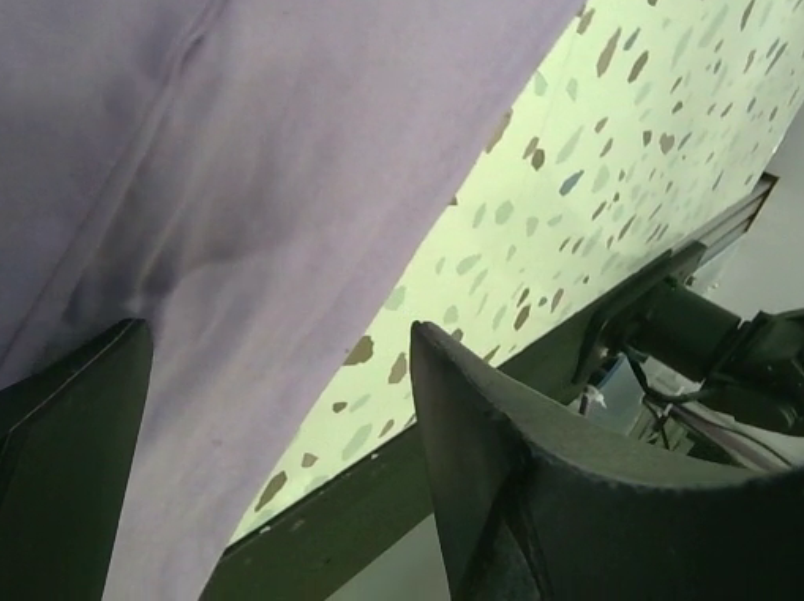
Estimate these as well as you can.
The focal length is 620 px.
- Relative to the hand, does the lavender cloth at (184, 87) fall on the left or right?
A) right
B) left
- B)
- Where along the depth axis is the lavender cloth, counting from the camera?
A) 13.0 cm
B) 71.5 cm
C) 23.0 cm
D) 40.5 cm
- A)
